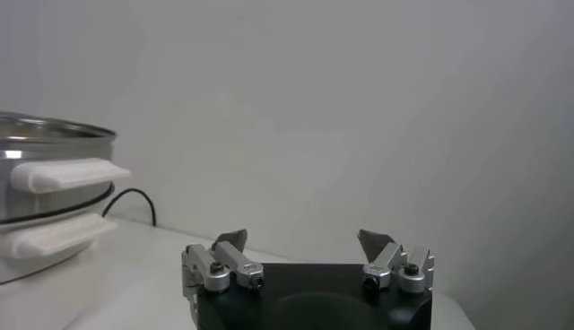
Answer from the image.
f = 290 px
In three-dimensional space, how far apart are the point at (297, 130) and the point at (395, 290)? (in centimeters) approx. 45.3 cm
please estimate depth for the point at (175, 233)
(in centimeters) approx. 63.7 cm
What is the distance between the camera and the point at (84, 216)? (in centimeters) approx. 30.4 cm
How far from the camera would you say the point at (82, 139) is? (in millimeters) approx. 290 mm
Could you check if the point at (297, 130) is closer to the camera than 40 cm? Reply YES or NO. NO
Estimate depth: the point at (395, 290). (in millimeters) approx. 145 mm
